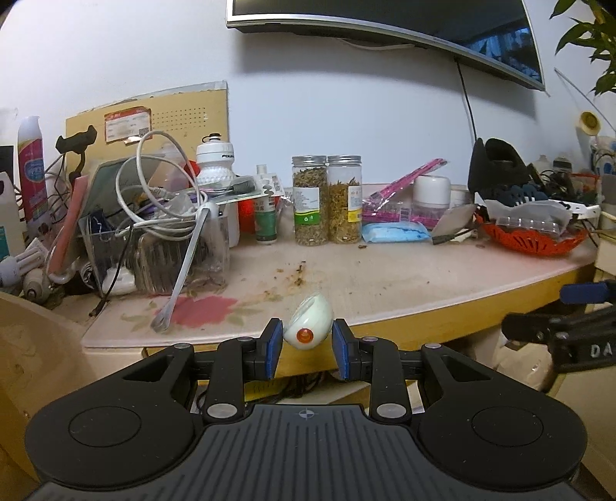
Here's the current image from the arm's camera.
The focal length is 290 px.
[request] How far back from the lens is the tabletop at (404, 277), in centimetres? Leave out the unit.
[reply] 34.3
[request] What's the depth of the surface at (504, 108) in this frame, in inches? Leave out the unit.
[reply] 25.7
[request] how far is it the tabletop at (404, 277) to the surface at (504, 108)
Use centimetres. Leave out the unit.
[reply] 77.7
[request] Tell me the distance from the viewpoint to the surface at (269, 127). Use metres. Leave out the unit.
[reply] 0.575
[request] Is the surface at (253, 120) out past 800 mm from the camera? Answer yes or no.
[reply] no
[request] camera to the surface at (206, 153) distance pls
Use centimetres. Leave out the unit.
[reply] 43.4
